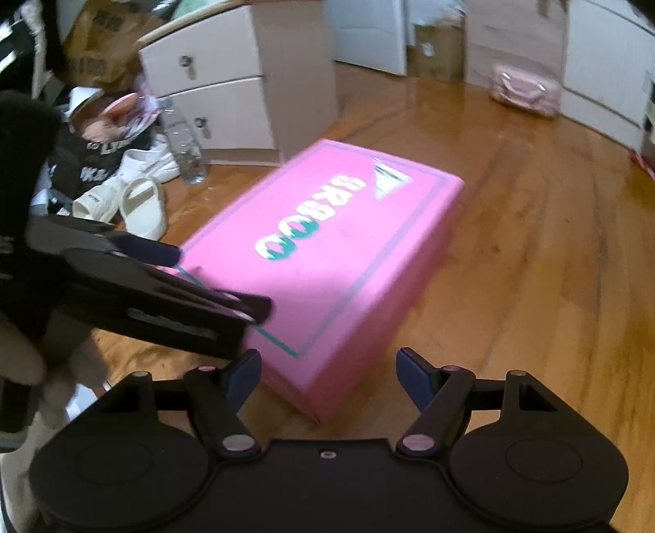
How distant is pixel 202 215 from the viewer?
54.4 cm

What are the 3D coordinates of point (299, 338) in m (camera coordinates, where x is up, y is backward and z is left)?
(-0.036, -0.211, 0.019)

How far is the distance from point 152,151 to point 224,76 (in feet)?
1.107

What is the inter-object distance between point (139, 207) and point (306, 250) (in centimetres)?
52.2

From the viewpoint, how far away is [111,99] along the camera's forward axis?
1.852ft

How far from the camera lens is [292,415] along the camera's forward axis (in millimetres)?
287

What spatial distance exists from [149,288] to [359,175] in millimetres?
284

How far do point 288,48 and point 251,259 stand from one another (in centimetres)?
50.2

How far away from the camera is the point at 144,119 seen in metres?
0.625

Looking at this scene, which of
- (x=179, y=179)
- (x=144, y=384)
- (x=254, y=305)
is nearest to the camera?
(x=144, y=384)

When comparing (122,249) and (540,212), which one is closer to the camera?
(122,249)

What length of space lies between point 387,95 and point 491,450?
1.139 m

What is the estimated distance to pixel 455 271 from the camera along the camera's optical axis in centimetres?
38.3

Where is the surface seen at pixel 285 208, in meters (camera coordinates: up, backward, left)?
(0.081, -0.309, 0.043)

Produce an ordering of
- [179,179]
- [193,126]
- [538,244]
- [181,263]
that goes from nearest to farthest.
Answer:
[181,263]
[538,244]
[193,126]
[179,179]

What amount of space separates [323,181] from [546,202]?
45.2cm

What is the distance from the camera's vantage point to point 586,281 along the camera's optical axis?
0.338 meters

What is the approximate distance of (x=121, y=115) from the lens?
59.3 centimetres

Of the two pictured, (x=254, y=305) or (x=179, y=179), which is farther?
(x=179, y=179)

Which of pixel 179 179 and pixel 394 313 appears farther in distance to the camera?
pixel 179 179

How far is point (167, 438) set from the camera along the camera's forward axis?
54mm

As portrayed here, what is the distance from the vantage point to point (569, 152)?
1.976ft

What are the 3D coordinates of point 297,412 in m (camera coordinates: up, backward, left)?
(-0.126, -0.289, 0.030)
